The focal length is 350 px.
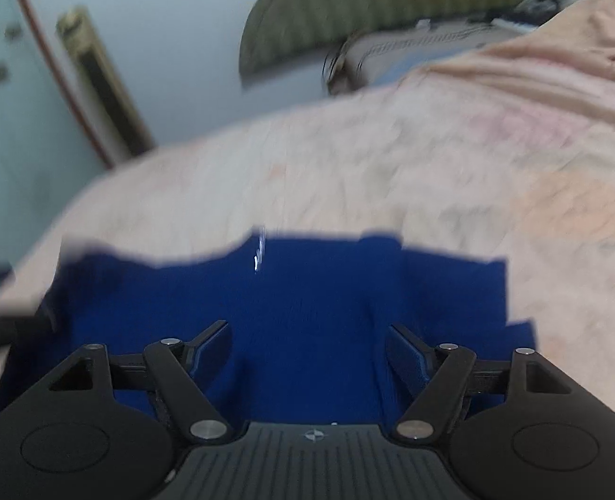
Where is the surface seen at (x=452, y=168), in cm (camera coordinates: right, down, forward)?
(12.7, -7.1, 28.5)

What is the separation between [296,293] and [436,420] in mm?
176

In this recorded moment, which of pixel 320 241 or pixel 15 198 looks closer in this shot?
pixel 320 241

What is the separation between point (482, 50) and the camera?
1.444 ft

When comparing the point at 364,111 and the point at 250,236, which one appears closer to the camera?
the point at 250,236

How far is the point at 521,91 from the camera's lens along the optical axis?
0.329 metres

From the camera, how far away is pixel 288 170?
0.386m

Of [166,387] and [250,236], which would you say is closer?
[166,387]

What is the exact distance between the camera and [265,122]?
1.811 ft

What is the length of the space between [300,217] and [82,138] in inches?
58.19

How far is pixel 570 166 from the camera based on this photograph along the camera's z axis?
230 mm

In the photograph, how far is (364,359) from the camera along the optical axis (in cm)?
16.0

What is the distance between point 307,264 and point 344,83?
41.88 inches

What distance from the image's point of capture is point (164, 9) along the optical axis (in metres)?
1.034

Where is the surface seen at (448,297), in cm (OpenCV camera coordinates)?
(7.9, 2.7, 18.5)

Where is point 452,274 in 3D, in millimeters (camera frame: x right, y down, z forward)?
(86, 14, 196)

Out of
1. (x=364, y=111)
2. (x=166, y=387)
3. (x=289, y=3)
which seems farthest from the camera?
(x=289, y=3)

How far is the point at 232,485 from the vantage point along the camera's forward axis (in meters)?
0.044

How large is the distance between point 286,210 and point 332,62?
1.046 metres

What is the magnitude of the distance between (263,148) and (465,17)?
1.120 meters

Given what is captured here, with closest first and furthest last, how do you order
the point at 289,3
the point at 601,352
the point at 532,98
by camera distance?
the point at 601,352
the point at 532,98
the point at 289,3

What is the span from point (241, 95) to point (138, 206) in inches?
38.27

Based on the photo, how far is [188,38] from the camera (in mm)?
1120
